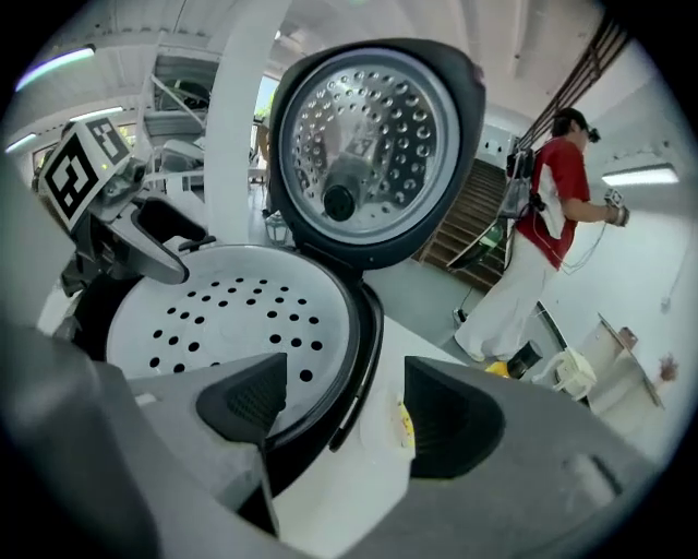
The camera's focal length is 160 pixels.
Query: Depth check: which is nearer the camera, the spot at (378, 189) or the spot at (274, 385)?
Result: The spot at (274, 385) is the nearer one.
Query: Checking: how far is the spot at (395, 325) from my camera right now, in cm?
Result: Around 42.8 centimetres.
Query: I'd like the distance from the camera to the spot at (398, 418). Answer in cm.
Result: About 20.2 centimetres.
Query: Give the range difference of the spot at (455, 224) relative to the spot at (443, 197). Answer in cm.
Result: It's 226.3 centimetres deeper.
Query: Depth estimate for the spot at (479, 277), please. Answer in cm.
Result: Roughly 192.2 centimetres from the viewpoint.
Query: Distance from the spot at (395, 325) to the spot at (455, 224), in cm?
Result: Looks like 277.5 centimetres.
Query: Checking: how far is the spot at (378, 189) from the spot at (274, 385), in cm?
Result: Around 19.1 centimetres.
